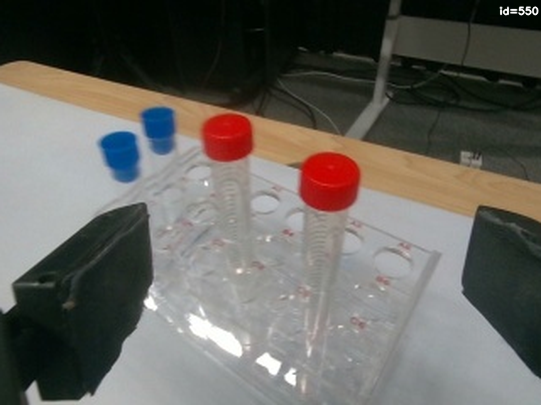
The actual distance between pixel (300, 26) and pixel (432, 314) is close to 79.2 in.
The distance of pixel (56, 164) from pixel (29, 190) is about 1.5 in.
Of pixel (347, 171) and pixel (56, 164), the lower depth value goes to pixel (347, 171).
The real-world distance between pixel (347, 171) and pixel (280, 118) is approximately 60.5 in.
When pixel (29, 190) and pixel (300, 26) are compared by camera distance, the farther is pixel (300, 26).
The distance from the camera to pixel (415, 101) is 65.9 in.
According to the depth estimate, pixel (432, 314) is 8.7 in from the camera.
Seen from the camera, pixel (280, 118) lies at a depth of 63.6 in.
